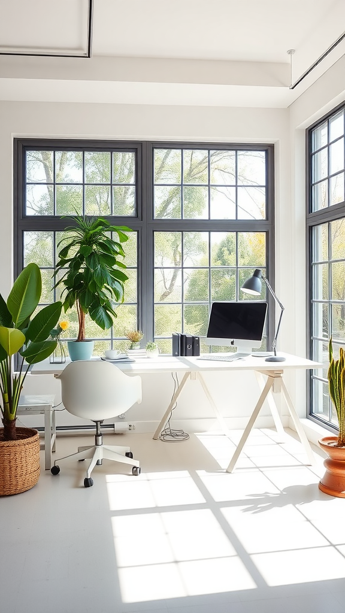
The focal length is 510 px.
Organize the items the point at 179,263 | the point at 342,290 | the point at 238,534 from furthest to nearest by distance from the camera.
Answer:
the point at 179,263
the point at 342,290
the point at 238,534

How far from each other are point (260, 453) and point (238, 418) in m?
0.79

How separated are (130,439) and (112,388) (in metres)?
1.27

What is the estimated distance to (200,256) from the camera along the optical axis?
482cm

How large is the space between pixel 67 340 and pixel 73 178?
1.48 m

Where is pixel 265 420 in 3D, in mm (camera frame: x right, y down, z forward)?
(878, 1075, 4820)

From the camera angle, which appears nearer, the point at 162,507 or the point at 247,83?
the point at 162,507

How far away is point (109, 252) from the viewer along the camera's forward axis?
407cm

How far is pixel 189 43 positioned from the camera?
387 cm

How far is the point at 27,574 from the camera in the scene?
2.24 metres

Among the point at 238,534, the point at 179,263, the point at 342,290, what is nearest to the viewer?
the point at 238,534

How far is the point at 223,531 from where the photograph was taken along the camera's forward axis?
265 centimetres

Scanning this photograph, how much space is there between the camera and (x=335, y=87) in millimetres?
3893

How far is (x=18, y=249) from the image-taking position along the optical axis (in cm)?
459

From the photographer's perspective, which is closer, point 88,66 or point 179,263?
point 88,66

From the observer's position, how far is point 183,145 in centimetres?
479

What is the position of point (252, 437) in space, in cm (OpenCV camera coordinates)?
(70, 114, 445)

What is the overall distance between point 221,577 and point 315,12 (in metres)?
3.41

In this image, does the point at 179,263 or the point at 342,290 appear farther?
the point at 179,263

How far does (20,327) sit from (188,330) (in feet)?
6.07

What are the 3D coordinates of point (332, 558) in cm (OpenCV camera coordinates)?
(74, 116, 236)

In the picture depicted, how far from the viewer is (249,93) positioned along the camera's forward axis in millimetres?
4383

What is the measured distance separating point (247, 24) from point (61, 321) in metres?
2.61
